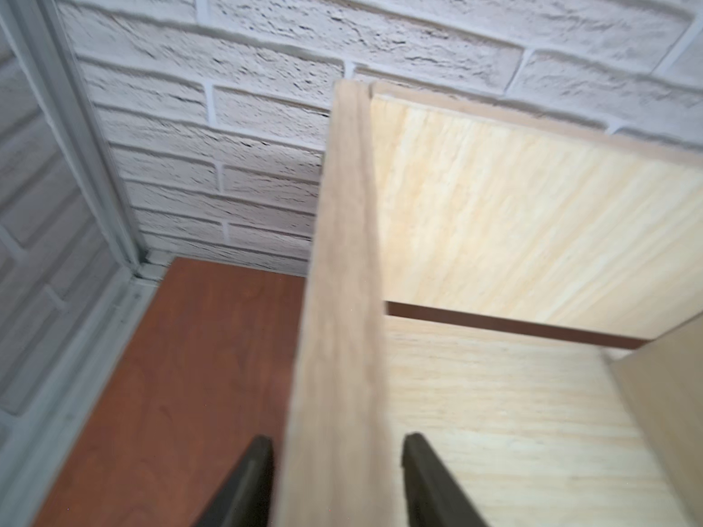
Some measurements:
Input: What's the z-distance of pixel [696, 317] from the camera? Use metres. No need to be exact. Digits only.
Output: 0.17
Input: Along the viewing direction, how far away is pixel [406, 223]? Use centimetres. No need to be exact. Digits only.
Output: 12
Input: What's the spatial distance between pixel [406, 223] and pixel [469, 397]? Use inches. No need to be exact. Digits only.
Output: 4
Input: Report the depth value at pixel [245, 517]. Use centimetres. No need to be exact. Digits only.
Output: 6
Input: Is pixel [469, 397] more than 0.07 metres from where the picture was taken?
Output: Yes.
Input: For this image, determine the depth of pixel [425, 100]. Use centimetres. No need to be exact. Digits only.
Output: 10
